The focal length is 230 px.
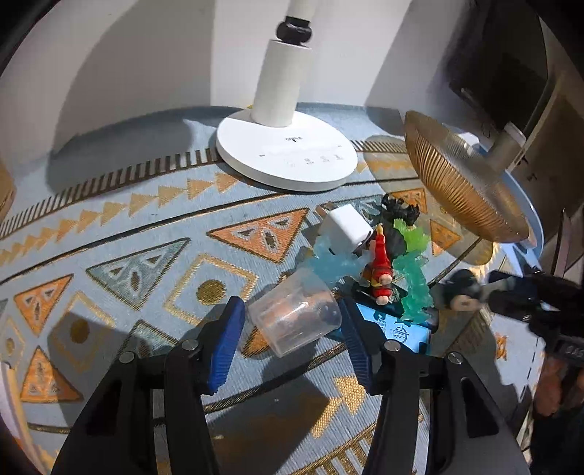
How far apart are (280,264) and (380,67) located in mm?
378

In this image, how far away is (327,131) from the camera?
25.3cm

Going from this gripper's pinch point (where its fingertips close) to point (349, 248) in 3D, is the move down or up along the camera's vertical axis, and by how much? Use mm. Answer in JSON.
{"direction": "up", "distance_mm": 32}

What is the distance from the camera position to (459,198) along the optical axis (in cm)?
18.8

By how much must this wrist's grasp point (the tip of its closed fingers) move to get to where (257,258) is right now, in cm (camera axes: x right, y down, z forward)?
(-2.1, -2.5, 2.1)

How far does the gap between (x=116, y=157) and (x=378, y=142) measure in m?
0.37

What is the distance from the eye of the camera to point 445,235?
22.4 cm

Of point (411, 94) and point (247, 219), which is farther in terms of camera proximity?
point (411, 94)

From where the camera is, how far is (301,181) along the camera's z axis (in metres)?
0.18

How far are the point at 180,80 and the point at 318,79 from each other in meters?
0.20

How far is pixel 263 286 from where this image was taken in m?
0.14

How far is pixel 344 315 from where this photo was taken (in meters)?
0.10

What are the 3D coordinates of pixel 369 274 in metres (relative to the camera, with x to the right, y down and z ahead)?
(0.053, 0.019, 0.139)

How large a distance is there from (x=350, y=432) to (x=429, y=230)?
0.709 feet

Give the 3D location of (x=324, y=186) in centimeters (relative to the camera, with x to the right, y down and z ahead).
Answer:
(3.2, -5.2, 19.6)

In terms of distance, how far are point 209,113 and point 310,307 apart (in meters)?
0.27

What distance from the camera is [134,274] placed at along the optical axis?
0.399 ft

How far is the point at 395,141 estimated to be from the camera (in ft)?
1.13

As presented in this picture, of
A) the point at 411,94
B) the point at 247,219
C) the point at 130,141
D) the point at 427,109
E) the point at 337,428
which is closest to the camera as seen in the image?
the point at 337,428

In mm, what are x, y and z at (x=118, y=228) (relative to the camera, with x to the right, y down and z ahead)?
(-132, -13, 136)

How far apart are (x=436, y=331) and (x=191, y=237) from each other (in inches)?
8.17

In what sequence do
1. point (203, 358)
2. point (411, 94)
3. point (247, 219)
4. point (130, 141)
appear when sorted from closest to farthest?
point (203, 358)
point (247, 219)
point (130, 141)
point (411, 94)

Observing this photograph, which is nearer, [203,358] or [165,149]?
[203,358]

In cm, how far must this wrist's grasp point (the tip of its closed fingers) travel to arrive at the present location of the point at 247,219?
7.3

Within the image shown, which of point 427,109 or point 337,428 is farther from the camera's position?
point 427,109

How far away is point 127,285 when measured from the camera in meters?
0.12

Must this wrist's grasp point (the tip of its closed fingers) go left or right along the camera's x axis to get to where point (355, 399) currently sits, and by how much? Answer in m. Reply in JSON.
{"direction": "right", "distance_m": 0.041}
